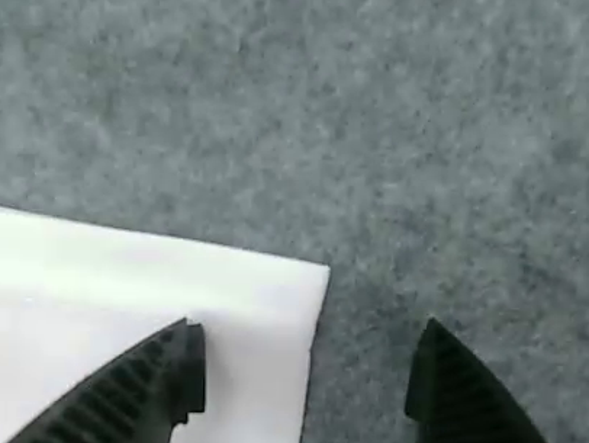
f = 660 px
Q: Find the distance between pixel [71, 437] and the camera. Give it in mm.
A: About 92 millimeters
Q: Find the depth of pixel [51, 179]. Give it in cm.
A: About 12 centimeters
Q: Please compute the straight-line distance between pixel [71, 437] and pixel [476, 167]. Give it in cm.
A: About 8 centimeters
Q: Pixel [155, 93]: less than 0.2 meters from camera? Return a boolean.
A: True
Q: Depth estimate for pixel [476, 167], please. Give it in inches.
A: About 5 inches
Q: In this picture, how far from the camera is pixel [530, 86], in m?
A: About 0.12 meters
